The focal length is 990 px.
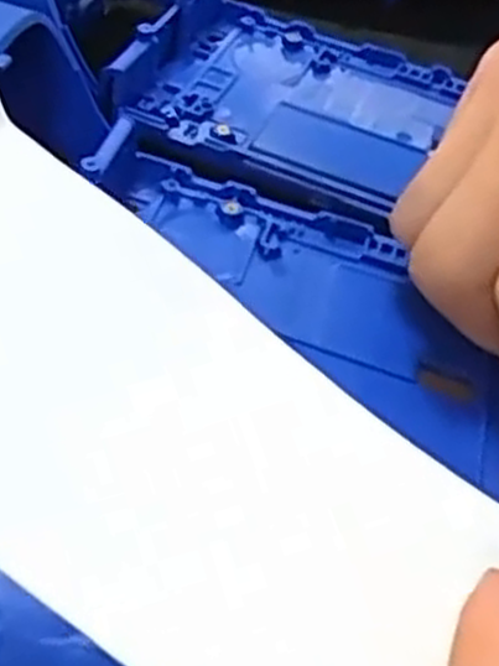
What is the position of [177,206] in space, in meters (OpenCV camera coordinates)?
(-0.019, -0.033, 0.256)

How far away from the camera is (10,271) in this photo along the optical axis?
5.53 inches

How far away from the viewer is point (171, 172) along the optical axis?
25.9 centimetres

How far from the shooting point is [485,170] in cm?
21.3

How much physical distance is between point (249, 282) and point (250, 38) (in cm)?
11.8

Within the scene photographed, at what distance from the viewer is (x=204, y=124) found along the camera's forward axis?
28.2cm

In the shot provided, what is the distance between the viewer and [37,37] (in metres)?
0.236

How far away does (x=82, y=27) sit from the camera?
329 mm

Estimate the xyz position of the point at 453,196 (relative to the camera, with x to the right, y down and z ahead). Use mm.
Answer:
(45, -31, 220)

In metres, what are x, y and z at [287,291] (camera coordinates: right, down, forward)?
(0.009, -0.011, 0.244)

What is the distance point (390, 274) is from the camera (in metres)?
0.253

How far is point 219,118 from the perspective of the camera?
28.6 cm

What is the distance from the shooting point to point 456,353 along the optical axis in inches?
9.38

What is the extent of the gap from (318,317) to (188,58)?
4.57 inches
